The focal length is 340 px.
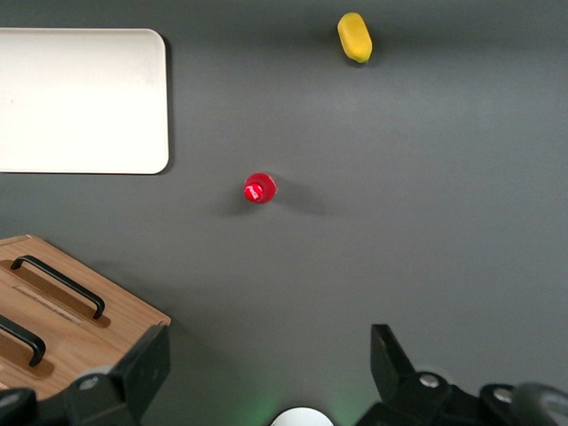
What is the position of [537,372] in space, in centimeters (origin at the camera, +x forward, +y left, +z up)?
(72.0, -52.9, -33.8)

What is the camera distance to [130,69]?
25.75 inches

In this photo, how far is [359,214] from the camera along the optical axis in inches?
26.86

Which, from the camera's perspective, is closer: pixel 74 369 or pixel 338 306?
pixel 74 369

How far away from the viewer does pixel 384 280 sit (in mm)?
700

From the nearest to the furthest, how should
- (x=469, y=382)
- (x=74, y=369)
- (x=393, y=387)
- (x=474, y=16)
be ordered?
(x=393, y=387), (x=74, y=369), (x=474, y=16), (x=469, y=382)

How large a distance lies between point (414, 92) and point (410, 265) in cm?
34.0

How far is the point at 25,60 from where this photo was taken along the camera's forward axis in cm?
65.5

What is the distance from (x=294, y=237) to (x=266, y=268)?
0.09 meters

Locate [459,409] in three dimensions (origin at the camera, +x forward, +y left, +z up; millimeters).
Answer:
(90, -46, -52)

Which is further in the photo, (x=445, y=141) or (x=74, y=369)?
(x=445, y=141)

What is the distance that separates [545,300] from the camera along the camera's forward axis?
2.291ft

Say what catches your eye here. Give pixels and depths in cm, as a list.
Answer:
- cabinet [61,306]: 56.1 cm

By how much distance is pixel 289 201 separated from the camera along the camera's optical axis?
2.240 ft

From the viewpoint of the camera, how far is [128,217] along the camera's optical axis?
695mm

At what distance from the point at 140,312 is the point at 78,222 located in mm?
228

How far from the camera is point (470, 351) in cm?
71.6

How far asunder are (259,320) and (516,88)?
0.68 m
